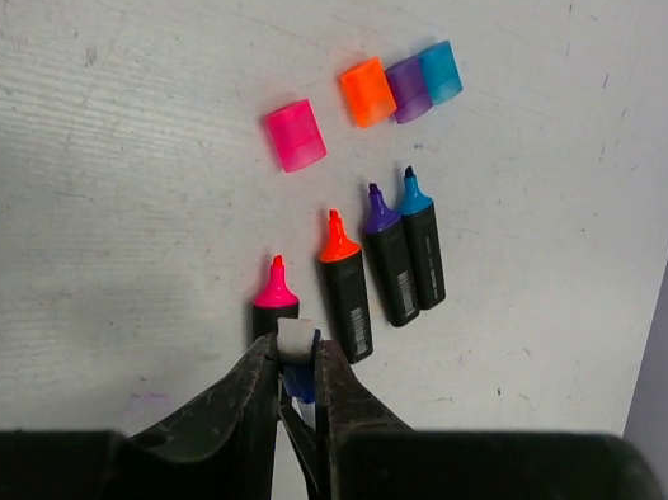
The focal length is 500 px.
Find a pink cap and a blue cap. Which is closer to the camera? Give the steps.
Pink cap: at (296, 137), depth ≈ 25.7 cm
Blue cap: at (437, 61), depth ≈ 29.5 cm
Comparison: 25.7 < 29.5
Closer: pink cap
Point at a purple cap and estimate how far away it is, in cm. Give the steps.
Location: (407, 83)
Edge pixels: (399, 62), (416, 117)
Apparent span = sqrt((416 - 399)^2 + (117 - 62)^2) = 58 px
True span ≈ 3.2 cm
Distance = focal length * true span / apparent span = 500 * 3.2 / 58 = 27.6 cm
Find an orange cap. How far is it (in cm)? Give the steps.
Location: (365, 85)
Edge pixels: (357, 65), (380, 121)
Apparent span = sqrt((380 - 357)^2 + (121 - 65)^2) = 61 px
True span ≈ 3.2 cm
Distance = focal length * true span / apparent span = 500 * 3.2 / 61 = 26.2 cm
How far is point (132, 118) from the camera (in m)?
0.224
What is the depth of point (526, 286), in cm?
42.2
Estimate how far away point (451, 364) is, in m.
0.391
